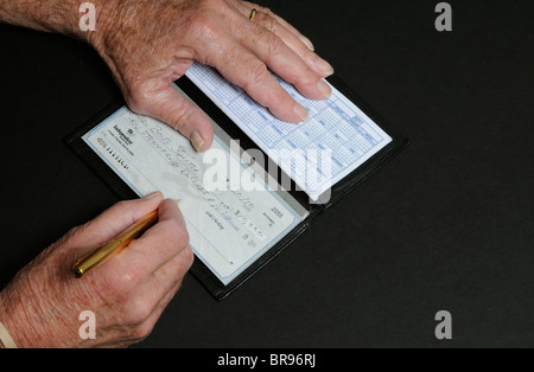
<question>Not the pixel distance, the real one: how far is the white check paper near (183, 180) from the checkbook near (240, 167)?</question>
<answer>~1.6 in.</answer>
<question>Tell me how far into the scene the spot at pixel (44, 43) sits, measured from the camera.</question>
<answer>~30.3 in.</answer>
<question>depth of the checkbook cover</question>
<answer>~27.4 in.</answer>
<question>How far does the pen near (114, 245) lie from the point of view of this shot?</question>
<answer>~24.5 in.</answer>
<question>What distance separates the checkbook from the camera?</question>
<answer>~27.4 in.</answer>
<question>How far does the white check paper near (183, 180) lie from the point of view of this shot?</question>
<answer>~27.2 in.</answer>
<question>What distance is the blue lined register page from the camera at?</question>
<answer>~27.5 in.</answer>
